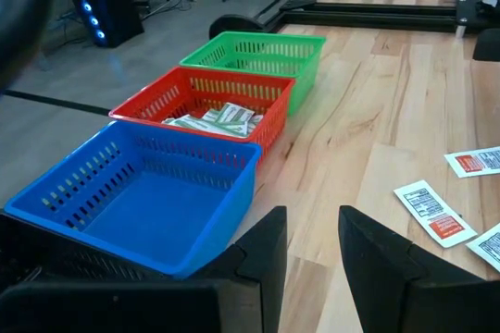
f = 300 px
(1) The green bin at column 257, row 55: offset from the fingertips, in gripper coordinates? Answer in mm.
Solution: 53 millimetres to the left, 62 millimetres up, 356 millimetres forward.
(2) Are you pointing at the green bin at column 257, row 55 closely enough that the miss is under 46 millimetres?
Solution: No.
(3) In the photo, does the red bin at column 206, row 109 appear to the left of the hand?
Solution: Yes.
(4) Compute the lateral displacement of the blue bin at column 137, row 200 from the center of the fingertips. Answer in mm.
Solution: 148 millimetres to the left.
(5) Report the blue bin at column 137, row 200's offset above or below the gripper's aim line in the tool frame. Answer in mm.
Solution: 65 millimetres down.
